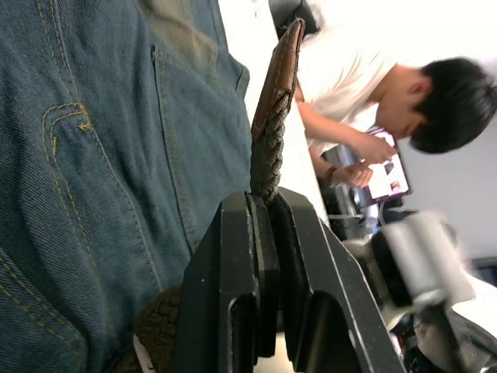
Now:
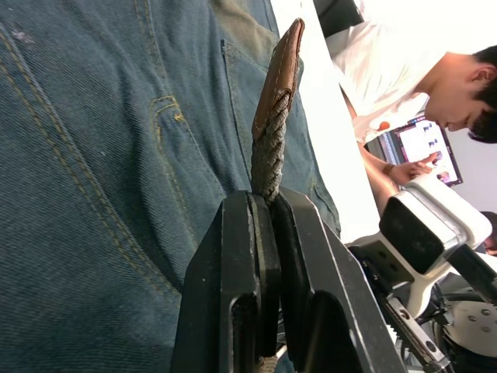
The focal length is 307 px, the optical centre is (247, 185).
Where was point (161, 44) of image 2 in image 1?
[70, 46]
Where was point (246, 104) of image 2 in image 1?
[179, 113]
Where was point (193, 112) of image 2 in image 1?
[107, 120]
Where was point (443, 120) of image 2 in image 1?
[390, 132]
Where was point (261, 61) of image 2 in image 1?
[200, 69]
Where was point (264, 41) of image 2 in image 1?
[204, 49]
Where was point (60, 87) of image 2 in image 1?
out of view
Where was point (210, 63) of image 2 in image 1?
[134, 69]
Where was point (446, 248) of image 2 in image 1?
hidden
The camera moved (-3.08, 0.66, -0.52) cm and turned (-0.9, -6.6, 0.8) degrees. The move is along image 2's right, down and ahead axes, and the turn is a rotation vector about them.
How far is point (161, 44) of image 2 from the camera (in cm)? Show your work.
Same point in image 1: (70, 46)
Lens distortion: small
With the camera's turn undone = (70, 46) rotated by (0.9, 6.6, -0.8) degrees = (112, 50)
Shift in x = 112 - 161 = -49 px
Pixels from centre = 112 - 247 = -135 px
Depth = (focal length × move right - pixels from centre × move ahead) / shift = (307 × (-3.08) - (-135) × (-0.52)) / (-49) = (-945.56 - 70.2) / (-49) = -1015.76 / (-49) = 20.7 cm
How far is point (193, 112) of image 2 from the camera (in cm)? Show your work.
Same point in image 1: (107, 120)
Lens distortion: small
With the camera's turn undone = (107, 120) rotated by (0.9, 6.6, -0.8) degrees = (147, 120)
Shift in x = 147 - 193 = -46 px
Pixels from centre = 147 - 247 = -100 px
Depth = (focal length × move right - pixels from centre × move ahead) / shift = (307 × (-3.08) - (-100) × (-0.52)) / (-46) = (-945.56 - 52) / (-46) = -997.56 / (-46) = 21.7 cm
